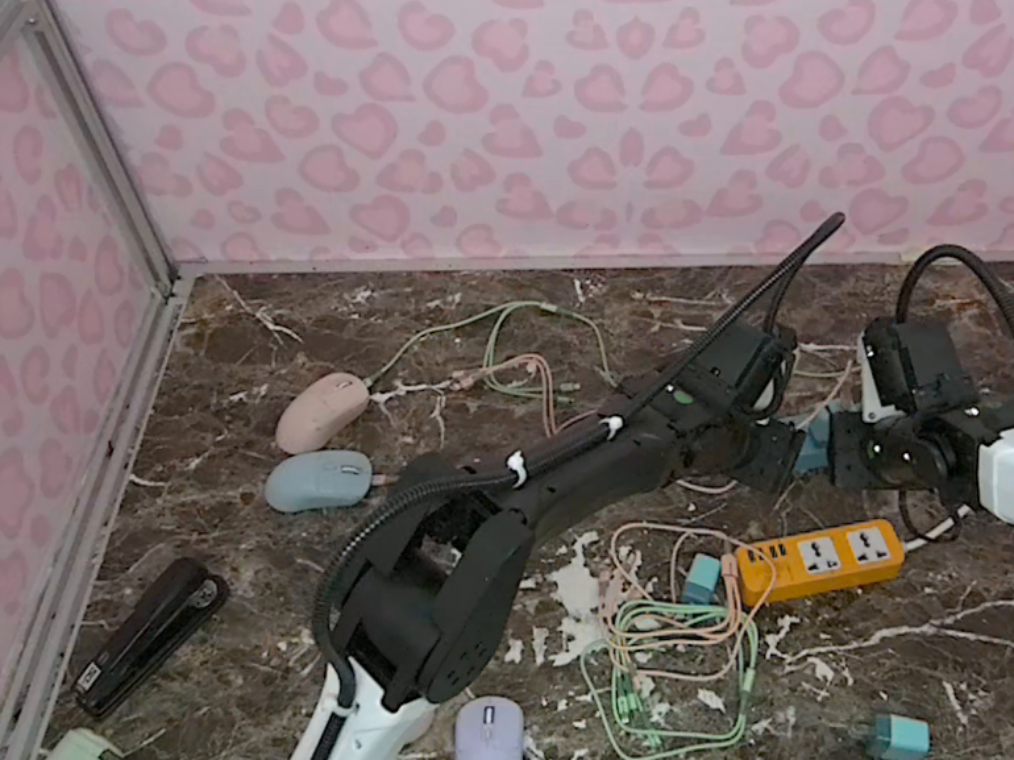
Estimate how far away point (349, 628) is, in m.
0.605
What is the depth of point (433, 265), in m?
1.262
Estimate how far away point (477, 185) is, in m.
1.195
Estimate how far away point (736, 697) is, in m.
0.884
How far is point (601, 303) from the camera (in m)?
1.204
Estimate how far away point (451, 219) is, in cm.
122.7
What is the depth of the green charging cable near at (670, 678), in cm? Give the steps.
Edge pixels: (582, 678), (757, 678)
Real size ≈ 15.9 cm
Size in the image = 757 - 582 = 175 px
Focal length ≈ 990 px
Depth = focal length × real size / size in the image = 990 × 15.9 / 175 = 89.9 cm
